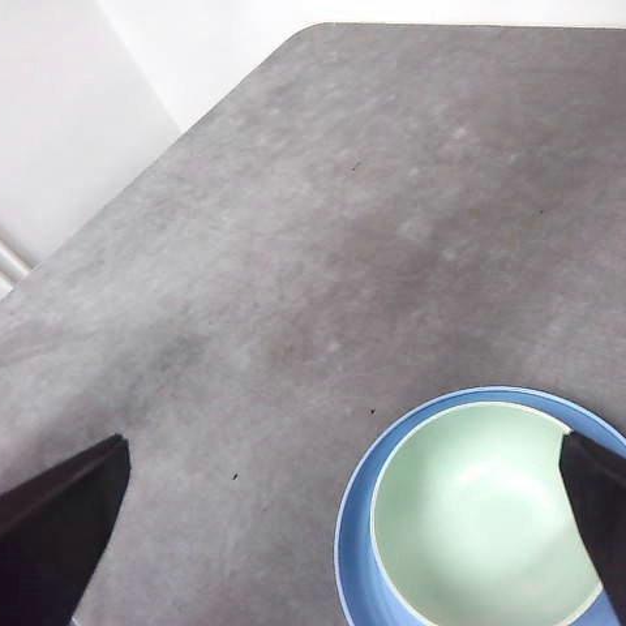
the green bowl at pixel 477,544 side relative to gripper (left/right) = right
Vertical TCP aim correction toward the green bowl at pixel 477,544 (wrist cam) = down
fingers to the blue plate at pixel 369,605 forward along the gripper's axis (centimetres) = 17.2
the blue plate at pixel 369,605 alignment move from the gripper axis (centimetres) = right by 1.5 / down by 23.2
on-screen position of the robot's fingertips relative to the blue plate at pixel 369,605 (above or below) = above
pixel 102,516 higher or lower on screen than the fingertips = lower
